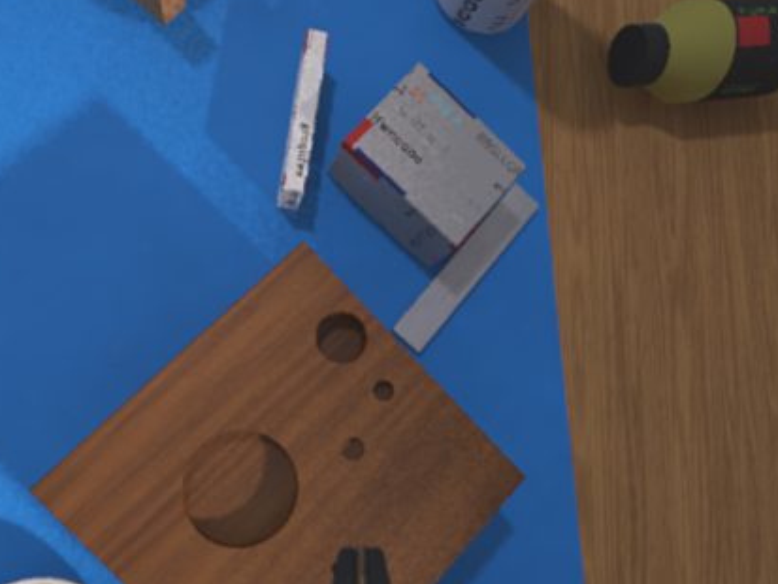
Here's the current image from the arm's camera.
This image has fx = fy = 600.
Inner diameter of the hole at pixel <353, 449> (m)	0.01
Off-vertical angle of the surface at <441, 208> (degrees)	90
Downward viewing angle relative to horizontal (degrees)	70
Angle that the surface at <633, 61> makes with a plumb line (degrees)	0
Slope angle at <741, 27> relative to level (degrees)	5
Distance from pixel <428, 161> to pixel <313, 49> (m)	0.07
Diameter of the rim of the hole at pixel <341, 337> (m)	0.02
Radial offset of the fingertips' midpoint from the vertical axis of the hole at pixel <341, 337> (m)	0.06
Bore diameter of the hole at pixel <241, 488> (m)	0.04
